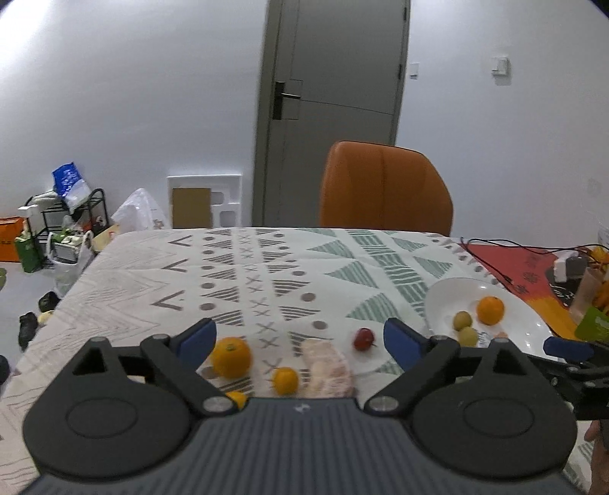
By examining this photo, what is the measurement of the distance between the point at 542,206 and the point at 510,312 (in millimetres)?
697

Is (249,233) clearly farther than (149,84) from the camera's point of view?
No

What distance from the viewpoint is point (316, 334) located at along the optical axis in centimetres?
30.3

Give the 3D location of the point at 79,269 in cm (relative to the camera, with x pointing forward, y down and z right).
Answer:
(122.1, 8.6, -124.2)

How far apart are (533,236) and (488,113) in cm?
54.7

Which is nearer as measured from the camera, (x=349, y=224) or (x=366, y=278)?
(x=366, y=278)

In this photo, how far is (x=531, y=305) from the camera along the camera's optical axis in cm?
38.4

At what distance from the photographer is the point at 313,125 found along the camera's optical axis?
1559 mm

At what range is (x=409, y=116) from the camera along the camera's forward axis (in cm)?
149.4

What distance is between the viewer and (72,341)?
0.228 m

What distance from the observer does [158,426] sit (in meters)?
0.047

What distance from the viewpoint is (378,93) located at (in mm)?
1515

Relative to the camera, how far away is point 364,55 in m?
1.385

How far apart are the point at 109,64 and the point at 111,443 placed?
75.45 inches

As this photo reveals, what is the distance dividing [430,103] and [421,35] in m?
0.485

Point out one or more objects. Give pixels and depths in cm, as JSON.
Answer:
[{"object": "small orange citrus", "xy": [285, 380], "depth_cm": 22.9}, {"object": "peeled pinkish fruit segment", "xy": [327, 367], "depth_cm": 24.7}, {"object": "larger orange", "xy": [231, 356], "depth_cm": 23.1}, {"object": "small red fruit", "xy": [363, 339], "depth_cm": 28.1}]

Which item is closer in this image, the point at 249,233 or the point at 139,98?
the point at 249,233

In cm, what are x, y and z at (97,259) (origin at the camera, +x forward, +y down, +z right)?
(38.2, 0.9, -33.9)
